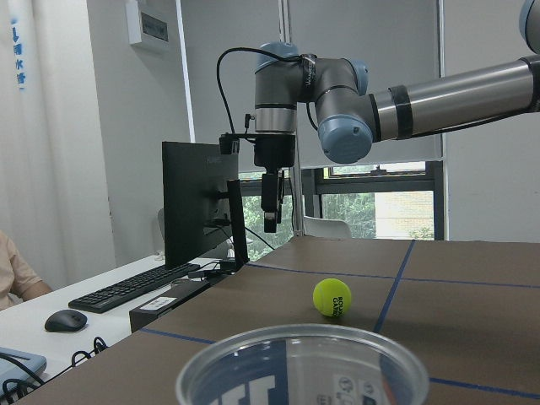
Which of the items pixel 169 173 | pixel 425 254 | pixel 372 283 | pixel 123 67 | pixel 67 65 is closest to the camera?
pixel 372 283

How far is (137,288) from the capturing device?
3.980ft

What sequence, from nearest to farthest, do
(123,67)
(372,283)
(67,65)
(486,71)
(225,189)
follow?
(486,71), (372,283), (225,189), (67,65), (123,67)

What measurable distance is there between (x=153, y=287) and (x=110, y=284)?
0.657 ft

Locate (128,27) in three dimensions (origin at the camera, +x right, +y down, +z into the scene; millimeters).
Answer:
(-852, -1066, 2355)

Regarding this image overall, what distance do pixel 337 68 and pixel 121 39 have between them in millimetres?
2078

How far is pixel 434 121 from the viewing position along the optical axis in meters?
0.567

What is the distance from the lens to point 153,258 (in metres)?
1.657

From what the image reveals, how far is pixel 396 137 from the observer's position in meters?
0.587

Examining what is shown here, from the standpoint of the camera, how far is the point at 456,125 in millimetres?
574

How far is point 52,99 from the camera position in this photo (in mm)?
2217

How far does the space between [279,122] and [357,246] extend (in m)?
0.659

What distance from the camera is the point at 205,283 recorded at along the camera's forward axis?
42.08 inches

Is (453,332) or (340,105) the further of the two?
(453,332)

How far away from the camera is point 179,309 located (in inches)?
31.34

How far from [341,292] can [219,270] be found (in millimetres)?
611

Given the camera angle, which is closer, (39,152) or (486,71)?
(486,71)

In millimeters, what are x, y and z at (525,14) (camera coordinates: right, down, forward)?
(409, -304, 623)

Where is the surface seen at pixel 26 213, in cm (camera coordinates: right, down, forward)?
(-141.8, 5.7, 227.6)

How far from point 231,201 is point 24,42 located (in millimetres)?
1766

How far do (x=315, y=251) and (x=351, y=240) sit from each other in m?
0.159

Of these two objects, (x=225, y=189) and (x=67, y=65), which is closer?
(x=225, y=189)

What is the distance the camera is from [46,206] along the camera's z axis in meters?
2.281
